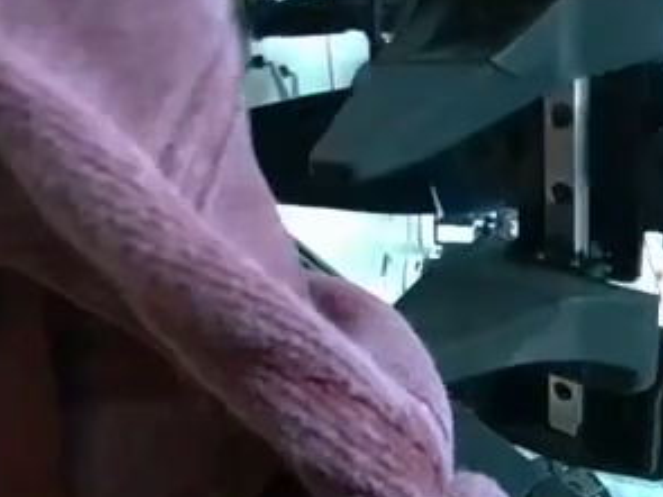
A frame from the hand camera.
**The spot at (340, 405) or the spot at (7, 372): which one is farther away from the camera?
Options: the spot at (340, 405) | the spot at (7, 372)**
the spot at (7, 372)

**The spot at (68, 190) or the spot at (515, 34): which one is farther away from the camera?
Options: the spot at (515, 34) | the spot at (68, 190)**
the spot at (515, 34)

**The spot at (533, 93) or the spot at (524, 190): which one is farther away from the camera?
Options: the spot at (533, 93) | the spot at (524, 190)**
the spot at (524, 190)

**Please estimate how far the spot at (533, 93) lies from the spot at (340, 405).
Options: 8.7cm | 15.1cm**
8.7cm

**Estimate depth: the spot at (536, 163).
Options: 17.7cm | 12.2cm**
17.7cm

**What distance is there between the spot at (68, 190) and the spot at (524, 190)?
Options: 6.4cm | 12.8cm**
12.8cm

